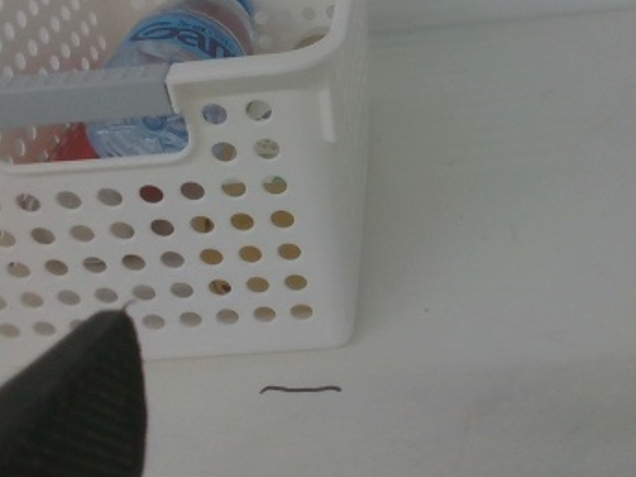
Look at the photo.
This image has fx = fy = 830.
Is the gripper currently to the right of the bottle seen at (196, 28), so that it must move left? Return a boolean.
True
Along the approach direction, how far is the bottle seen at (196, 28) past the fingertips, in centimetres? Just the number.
28.7
